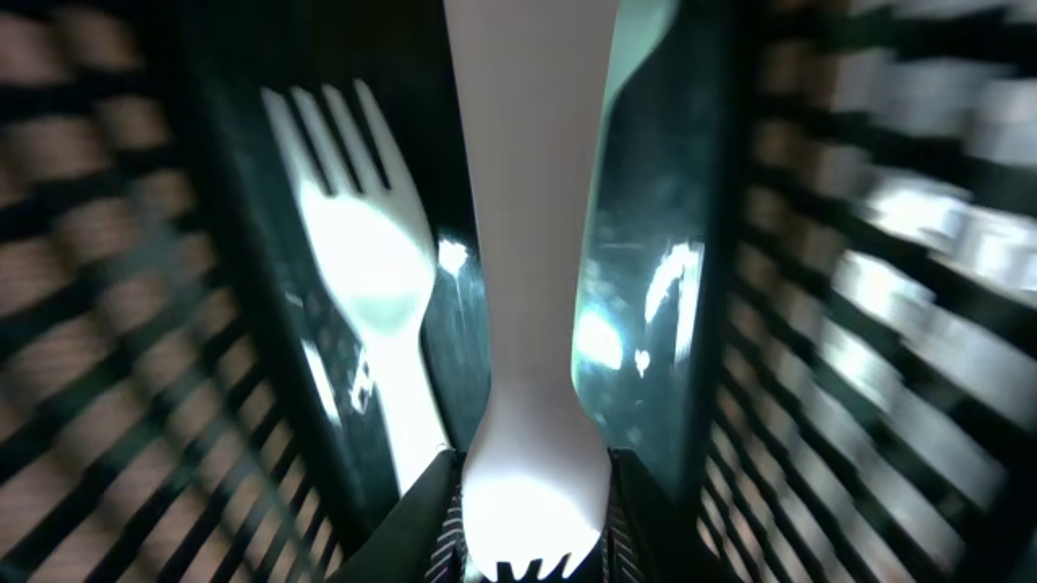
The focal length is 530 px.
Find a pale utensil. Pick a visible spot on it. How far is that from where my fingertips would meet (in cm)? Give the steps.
Where the fingertips would meet: at (517, 478), depth ≈ 9.5 cm
Pale utensil: at (365, 224), depth ≈ 11.5 cm
Forward = object depth - fingertip depth = 11.5 - 9.5 = 2.0 cm
Right of the fingertips ≈ -3.4 cm
Down from the fingertips ≈ -4.9 cm
Straight-line distance = √(forward² + right² + down²) = √(2.0² + (-3.4)² + (-4.9)²) = 6.3 cm
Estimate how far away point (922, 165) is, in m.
0.064
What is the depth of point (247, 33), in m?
0.097
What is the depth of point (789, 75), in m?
0.087
